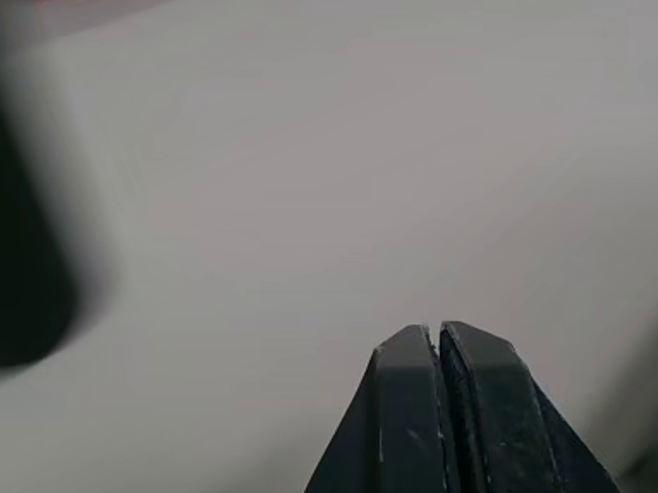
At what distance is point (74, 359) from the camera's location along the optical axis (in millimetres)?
203

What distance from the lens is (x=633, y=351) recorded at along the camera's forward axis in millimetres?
173

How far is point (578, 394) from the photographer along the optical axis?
164 mm

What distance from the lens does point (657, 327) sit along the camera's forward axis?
0.18 m

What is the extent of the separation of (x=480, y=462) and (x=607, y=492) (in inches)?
0.49

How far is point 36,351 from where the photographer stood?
207 millimetres

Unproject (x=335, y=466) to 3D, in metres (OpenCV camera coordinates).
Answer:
(0.001, 0.023, 0.068)

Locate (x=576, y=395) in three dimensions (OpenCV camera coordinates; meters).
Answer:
(0.061, 0.037, 0.163)

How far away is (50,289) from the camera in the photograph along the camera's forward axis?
20.8 cm

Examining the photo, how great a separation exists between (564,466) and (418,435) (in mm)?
15

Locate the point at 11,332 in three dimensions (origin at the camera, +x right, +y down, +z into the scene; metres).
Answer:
(-0.091, 0.025, 0.199)

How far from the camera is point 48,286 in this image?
0.678ft

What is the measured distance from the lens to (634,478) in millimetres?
142

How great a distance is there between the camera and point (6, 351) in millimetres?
200
